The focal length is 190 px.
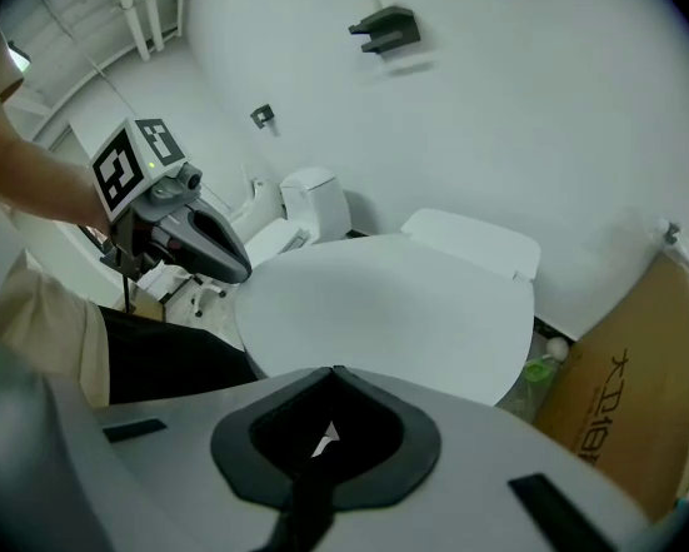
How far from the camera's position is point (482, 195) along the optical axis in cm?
53.2

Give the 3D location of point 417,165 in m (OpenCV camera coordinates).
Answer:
(0.281, -0.421, 0.647)

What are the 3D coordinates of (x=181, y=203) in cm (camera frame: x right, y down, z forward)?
(-16.9, -7.7, 15.2)

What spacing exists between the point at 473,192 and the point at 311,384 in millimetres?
732

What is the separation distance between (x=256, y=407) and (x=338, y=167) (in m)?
1.16

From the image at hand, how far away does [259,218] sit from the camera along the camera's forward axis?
1.60m

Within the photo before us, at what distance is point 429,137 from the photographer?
0.53 m

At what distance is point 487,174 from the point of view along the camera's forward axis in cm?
47.2

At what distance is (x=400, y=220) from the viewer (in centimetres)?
94.4

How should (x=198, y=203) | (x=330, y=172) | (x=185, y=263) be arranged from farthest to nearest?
1. (x=330, y=172)
2. (x=198, y=203)
3. (x=185, y=263)

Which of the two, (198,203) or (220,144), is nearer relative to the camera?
(198,203)

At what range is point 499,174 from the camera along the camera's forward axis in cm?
44.1

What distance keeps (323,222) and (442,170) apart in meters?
0.55

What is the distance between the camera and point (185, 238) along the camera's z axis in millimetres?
140

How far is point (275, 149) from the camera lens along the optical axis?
1382 millimetres

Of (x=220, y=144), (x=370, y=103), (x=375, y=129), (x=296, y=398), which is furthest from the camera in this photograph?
(x=220, y=144)

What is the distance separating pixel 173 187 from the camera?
0.14 m

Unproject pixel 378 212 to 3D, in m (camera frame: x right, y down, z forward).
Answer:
(0.192, -0.359, 1.033)

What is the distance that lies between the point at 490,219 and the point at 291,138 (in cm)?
126.4

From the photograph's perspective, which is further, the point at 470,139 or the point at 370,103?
the point at 370,103

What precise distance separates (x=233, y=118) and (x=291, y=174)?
1560 millimetres

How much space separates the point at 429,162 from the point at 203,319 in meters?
1.94

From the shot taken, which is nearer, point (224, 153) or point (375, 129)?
point (375, 129)
